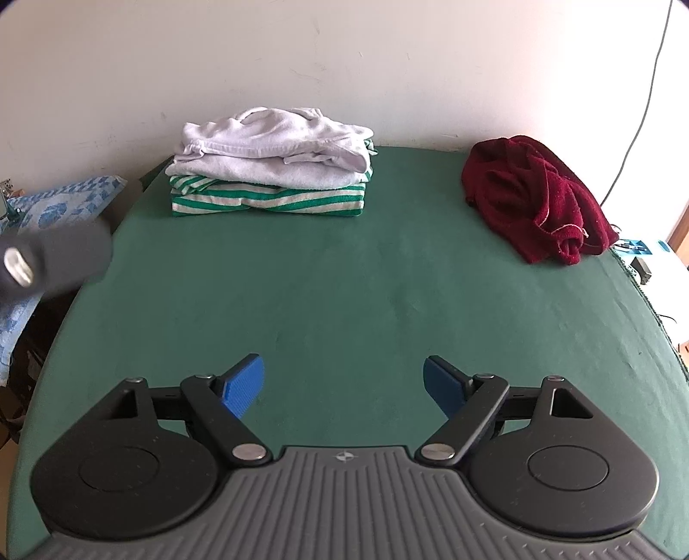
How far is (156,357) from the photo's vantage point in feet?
0.734

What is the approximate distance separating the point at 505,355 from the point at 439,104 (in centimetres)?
45.1

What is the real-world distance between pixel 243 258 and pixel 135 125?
435mm

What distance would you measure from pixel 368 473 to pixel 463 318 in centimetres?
25.3

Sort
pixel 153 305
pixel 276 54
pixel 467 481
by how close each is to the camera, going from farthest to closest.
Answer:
pixel 276 54, pixel 153 305, pixel 467 481

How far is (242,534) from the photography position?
0.112 feet

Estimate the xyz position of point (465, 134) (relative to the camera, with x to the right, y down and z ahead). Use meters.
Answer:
(0.221, -0.283, 0.531)

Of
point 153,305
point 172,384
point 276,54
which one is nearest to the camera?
point 172,384

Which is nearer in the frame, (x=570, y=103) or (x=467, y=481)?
(x=467, y=481)

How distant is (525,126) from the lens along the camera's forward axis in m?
0.508

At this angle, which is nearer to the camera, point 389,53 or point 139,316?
point 139,316

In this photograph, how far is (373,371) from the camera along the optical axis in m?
0.239

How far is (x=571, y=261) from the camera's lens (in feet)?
1.104

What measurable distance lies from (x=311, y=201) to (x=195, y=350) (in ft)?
0.687

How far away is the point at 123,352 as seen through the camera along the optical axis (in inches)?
8.69

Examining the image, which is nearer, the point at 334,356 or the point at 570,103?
the point at 334,356

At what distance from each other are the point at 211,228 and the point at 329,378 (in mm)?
224

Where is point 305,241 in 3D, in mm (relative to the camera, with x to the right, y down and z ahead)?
(-46, -45, 337)

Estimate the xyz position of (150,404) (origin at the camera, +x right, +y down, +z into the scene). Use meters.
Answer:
(-0.052, 0.032, 0.067)

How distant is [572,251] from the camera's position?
34.1 cm

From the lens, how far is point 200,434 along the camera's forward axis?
0.067m

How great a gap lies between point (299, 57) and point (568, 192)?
1.517 feet

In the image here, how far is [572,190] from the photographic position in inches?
14.55
